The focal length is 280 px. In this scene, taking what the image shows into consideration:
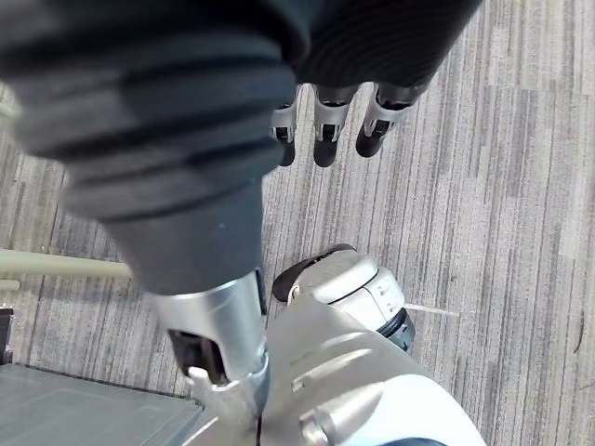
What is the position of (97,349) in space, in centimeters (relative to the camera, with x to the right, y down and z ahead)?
(-39.6, 23.7, 56.9)

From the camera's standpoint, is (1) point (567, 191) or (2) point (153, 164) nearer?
(2) point (153, 164)

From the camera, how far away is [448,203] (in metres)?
0.541

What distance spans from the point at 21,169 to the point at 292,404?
838 millimetres

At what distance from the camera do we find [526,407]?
0.511 meters

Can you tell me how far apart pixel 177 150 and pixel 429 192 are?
0.581 metres

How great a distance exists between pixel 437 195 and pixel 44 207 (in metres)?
0.832

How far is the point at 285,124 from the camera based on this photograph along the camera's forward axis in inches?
5.45

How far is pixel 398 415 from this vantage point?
0.094 metres

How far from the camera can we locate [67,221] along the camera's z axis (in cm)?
60.5

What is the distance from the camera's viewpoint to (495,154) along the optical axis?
0.541 metres

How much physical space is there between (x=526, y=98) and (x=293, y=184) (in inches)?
19.13

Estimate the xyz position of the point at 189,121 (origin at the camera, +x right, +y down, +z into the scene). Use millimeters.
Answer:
(-16, -17, 43)

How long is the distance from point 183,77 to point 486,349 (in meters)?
0.658

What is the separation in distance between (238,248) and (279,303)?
510 millimetres

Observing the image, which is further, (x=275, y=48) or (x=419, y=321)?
(x=419, y=321)

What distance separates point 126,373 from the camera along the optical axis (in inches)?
21.90

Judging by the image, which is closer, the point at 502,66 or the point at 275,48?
the point at 275,48

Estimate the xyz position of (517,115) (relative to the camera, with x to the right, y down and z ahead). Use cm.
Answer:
(44.1, -23.0, 54.2)

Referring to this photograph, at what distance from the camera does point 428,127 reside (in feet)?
1.830

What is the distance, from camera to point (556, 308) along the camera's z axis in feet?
1.696
